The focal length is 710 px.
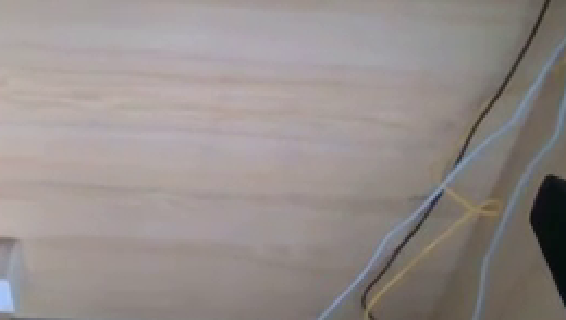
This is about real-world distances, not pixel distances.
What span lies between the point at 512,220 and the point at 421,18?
309 millimetres

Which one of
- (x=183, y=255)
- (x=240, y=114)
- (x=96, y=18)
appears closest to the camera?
(x=96, y=18)

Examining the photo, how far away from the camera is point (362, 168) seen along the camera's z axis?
1029 millimetres

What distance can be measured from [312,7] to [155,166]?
0.294 metres

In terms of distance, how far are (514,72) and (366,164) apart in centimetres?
21.3

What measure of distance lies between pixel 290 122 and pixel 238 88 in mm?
87

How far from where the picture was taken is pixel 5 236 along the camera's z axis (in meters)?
1.039

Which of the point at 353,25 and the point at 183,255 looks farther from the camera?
the point at 183,255

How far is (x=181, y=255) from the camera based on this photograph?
3.618ft

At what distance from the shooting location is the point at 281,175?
3.357ft

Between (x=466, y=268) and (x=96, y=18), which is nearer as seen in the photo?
(x=96, y=18)

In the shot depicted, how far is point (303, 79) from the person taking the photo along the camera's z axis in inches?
36.46

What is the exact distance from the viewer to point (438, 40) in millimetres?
913

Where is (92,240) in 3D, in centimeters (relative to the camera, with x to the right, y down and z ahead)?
(-27.7, 12.0, 106.1)

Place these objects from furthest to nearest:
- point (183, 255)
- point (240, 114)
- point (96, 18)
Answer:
point (183, 255) > point (240, 114) > point (96, 18)

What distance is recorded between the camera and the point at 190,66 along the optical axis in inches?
35.24

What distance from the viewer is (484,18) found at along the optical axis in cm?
90.1

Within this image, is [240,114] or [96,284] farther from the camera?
[96,284]

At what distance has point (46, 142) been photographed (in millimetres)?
941

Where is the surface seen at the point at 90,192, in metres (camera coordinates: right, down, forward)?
(-0.263, 0.048, 1.003)

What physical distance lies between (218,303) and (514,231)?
46.0 centimetres

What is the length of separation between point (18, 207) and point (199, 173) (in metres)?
0.257

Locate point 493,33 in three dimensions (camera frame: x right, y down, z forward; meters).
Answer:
(0.241, -0.142, 0.916)
